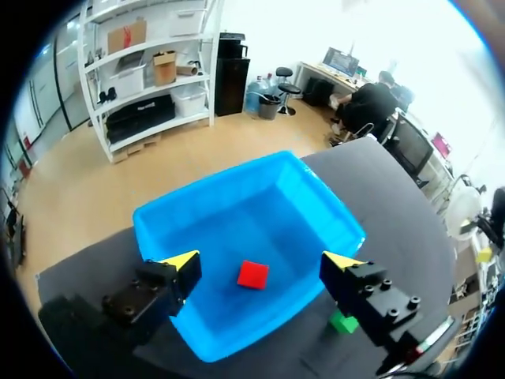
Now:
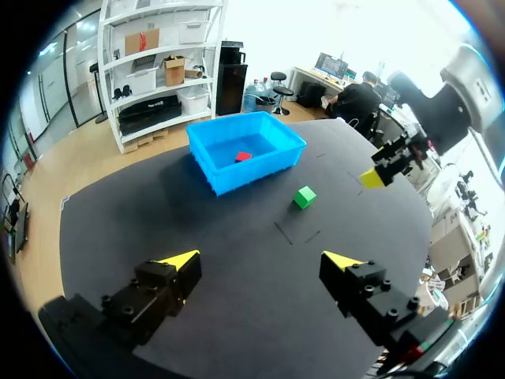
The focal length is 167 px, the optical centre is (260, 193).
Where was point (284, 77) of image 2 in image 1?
[290, 73]
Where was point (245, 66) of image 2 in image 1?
[246, 61]
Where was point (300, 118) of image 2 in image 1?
[307, 119]
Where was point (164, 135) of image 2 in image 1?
[156, 141]
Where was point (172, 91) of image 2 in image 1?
[164, 91]
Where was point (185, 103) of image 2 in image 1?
[179, 104]
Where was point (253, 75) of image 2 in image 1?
[256, 71]
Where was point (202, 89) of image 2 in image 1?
[199, 88]
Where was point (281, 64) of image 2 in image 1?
[287, 59]
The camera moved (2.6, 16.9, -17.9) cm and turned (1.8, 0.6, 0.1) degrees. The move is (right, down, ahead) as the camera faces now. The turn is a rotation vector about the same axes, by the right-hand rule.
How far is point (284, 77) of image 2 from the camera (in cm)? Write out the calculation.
Match in image 1: (290, 73)
Lens distortion: too large to triangulate
Depth by eye: about 195.4 cm
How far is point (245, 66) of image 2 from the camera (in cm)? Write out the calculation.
Match in image 1: (246, 61)
Lens distortion: too large to triangulate
Depth by eye: about 150.7 cm
